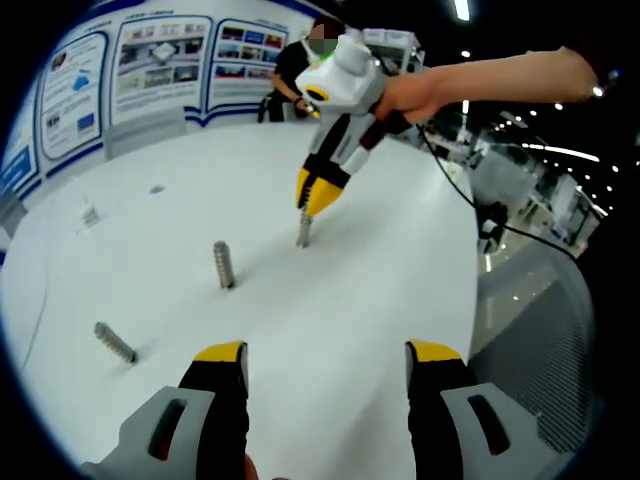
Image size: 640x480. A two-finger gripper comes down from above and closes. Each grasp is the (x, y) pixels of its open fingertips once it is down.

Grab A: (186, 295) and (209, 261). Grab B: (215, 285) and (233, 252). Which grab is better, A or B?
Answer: B

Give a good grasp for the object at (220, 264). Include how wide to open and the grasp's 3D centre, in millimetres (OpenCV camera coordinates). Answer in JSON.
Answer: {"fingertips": [[207, 271], [242, 264]], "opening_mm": 37, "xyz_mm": [-99, 24, 196]}

